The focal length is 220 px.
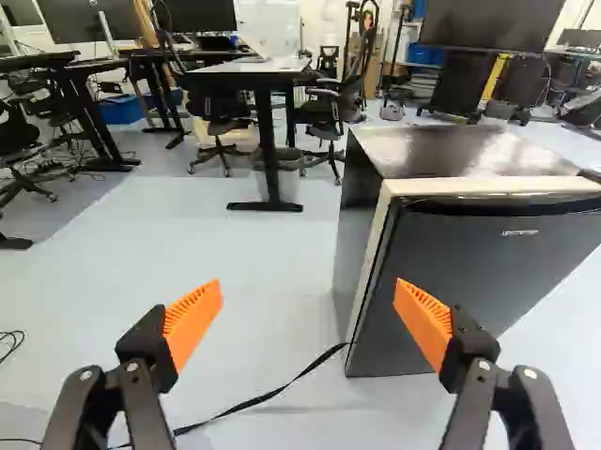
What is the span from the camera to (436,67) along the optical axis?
13.486 ft

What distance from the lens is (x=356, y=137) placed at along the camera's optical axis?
58.3cm

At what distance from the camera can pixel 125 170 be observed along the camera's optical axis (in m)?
2.294

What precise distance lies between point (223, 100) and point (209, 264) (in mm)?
1229

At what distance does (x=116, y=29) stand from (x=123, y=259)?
5.976 feet

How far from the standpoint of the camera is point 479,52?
10.223ft

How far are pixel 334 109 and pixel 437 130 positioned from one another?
3.982ft

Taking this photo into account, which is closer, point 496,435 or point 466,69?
point 496,435

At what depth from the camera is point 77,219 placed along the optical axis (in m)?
1.682

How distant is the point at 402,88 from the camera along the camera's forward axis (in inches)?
184.18

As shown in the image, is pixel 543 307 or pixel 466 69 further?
pixel 466 69

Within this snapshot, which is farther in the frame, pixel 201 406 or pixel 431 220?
pixel 201 406

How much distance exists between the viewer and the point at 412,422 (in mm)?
758

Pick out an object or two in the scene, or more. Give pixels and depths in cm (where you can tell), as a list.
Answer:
- black strap (272, 394): 82.4 cm
- white table (272, 67)

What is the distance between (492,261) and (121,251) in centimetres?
182.9

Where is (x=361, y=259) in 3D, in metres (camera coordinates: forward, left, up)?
(0.589, -0.135, -0.065)

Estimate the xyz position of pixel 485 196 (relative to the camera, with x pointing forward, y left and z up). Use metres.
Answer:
(0.370, -0.293, 0.063)

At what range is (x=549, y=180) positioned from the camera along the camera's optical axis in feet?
1.341
